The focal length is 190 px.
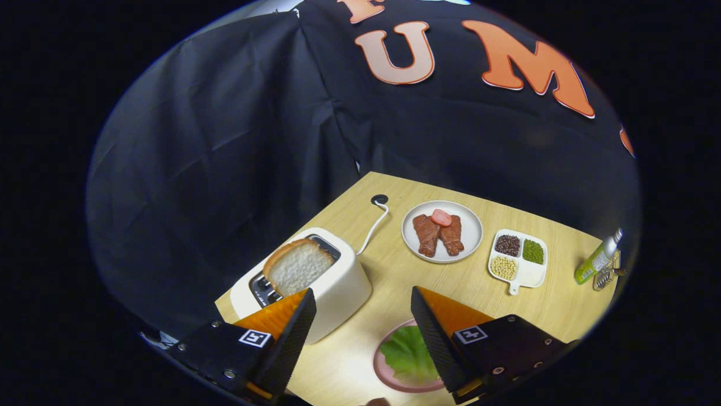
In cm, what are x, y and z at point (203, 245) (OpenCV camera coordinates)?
(-71.5, 20.8, 63.0)

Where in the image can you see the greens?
(409, 354)

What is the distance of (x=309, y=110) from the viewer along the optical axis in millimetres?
843

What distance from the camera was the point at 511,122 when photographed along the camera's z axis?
1.232 ft

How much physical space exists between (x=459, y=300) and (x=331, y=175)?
92.1 centimetres

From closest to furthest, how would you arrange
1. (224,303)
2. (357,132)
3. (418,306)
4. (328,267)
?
(418,306) < (328,267) < (224,303) < (357,132)

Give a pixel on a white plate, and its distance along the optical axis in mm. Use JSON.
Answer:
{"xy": [469, 229], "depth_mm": 419}

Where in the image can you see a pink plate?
(387,369)

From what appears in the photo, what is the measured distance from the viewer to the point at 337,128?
0.931 metres

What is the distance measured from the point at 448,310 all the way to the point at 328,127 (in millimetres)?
1000

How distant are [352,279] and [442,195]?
1.464ft

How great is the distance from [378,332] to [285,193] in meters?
0.856

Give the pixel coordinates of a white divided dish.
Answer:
(531, 275)

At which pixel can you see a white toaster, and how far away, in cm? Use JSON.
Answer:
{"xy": [334, 284], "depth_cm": 21.9}

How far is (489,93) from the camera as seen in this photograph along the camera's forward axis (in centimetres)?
37.1

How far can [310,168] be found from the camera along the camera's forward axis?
0.959 metres

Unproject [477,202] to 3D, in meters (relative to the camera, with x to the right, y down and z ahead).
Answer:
(0.355, -0.008, 0.508)

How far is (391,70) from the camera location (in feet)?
1.818

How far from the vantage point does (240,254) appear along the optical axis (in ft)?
2.574

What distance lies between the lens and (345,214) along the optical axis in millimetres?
584

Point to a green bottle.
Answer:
(594, 261)

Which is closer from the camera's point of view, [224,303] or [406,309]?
[406,309]

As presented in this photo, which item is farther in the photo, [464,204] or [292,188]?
[292,188]
